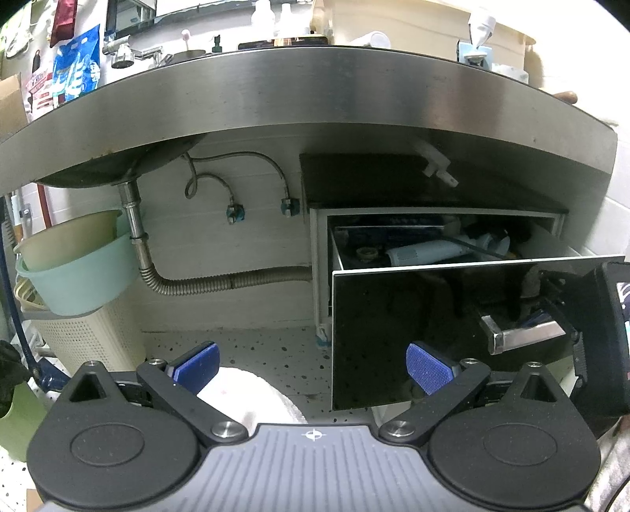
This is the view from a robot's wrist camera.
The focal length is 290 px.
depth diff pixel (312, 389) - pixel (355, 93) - 57.4 cm
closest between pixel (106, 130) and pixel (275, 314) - pixel (106, 130)
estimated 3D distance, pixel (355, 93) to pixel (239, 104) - 10.1 cm
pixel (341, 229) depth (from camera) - 37.2 cm
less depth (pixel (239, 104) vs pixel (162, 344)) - pixel (239, 104)
